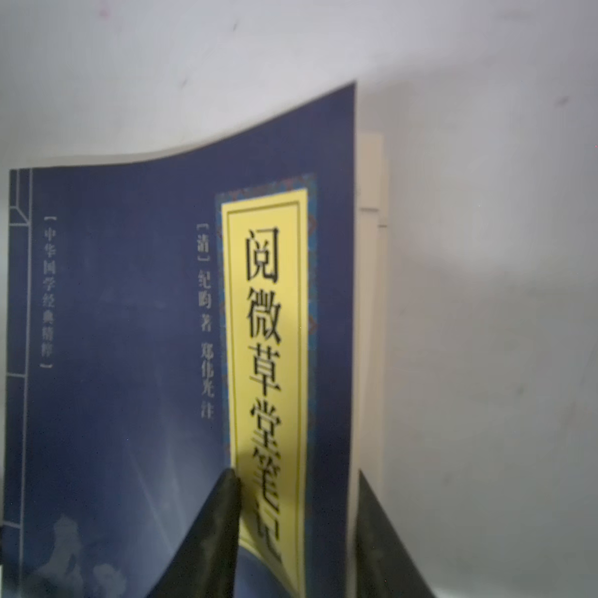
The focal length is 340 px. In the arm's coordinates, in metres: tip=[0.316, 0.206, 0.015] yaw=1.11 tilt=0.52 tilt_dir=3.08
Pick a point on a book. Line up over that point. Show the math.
Book: at (196, 300)
Going straight down, the gripper lands at: (282, 488)
Offset right in the picture ≈ -0.025 m
Offset up in the picture ≈ 0.050 m
Picture right, in the arm's axes = (cos(yaw), sin(yaw)) = (cos(1.11), sin(1.11)) = (0.445, 0.896)
Picture up, in the arm's axes = (-sin(yaw), cos(yaw)) = (-0.896, 0.445)
Move = offset right × picture right + offset up × picture up = -0.025 × (0.445, 0.896) + 0.050 × (-0.896, 0.445) = (-0.056, 0.000) m
New position = tip + move = (0.316, 0.206) + (-0.056, 0.000) = (0.260, 0.206) m
Length of the move = √((-0.056)² + 0.000²) = 0.056 m
Lined up already (within 0.02 m)? 0.056 ≥ 0.02, so no
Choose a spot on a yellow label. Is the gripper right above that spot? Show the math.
Yellow label: at (266, 223)
Going straight down, the gripper lands at: (282, 488)
Offset right in the picture ≈ -0.002 m
Offset up in the picture ≈ 0.068 m
Picture right, in the arm's axes = (cos(yaw), sin(yaw)) = (cos(1.11), sin(1.11)) = (0.445, 0.896)
Picture up, in the arm's axes = (-sin(yaw), cos(yaw)) = (-0.896, 0.445)
Move = offset right × picture right + offset up × picture up = -0.002 × (0.445, 0.896) + 0.068 × (-0.896, 0.445) = (-0.062, 0.028) m
New position = tip + move = (0.316, 0.206) + (-0.062, 0.028) = (0.254, 0.234) m
Length of the move = √((-0.062)² + 0.028²) = 0.068 m
Lined up (within 0.02 m)? 0.068 ≥ 0.02, so no
